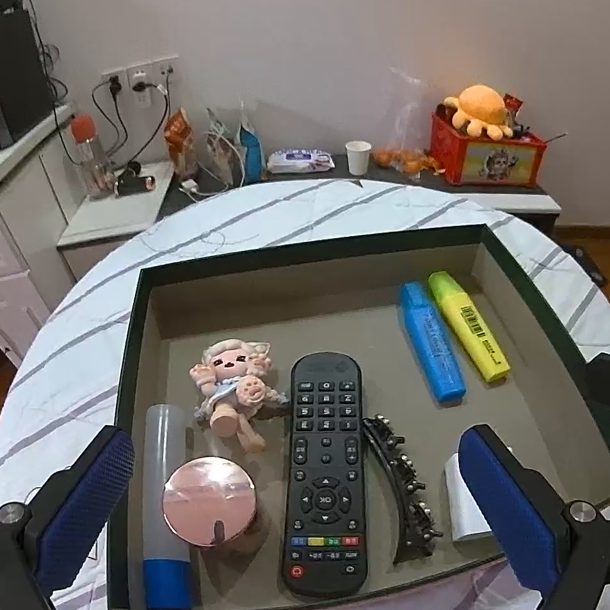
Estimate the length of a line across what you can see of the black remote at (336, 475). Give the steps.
True size ≈ 4.1 cm
Edge pixels: (288, 473), (363, 477)
Apparent size = √((363 - 288)² + (477 - 473)²) = 75 px
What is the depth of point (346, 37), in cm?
92.5
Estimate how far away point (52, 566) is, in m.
0.058
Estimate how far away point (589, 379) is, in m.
0.115
